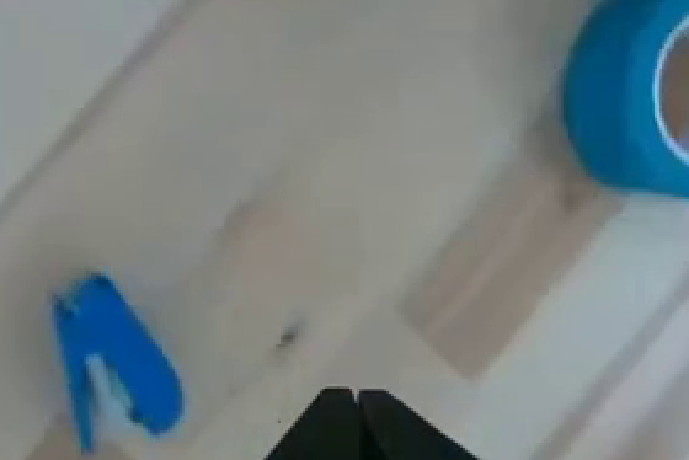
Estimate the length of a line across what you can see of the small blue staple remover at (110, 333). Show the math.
Real size ≈ 3.6 cm
Edges: (96, 273), (131, 421)
Size in pixels = √((131 - 96)² + (421 - 273)²) = 152 px
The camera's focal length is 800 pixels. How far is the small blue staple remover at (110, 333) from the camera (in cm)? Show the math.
Depth = focal length × real size / size in pixels = 800 × 3.6 / 152 = 18.9 cm
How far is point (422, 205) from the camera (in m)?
0.219
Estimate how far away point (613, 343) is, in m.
0.251
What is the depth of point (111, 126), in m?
0.188
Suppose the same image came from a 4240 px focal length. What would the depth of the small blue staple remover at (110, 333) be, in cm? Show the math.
Depth = focal length × real size / size in pixels = 4240 × 3.6 / 152 = 100.4 cm
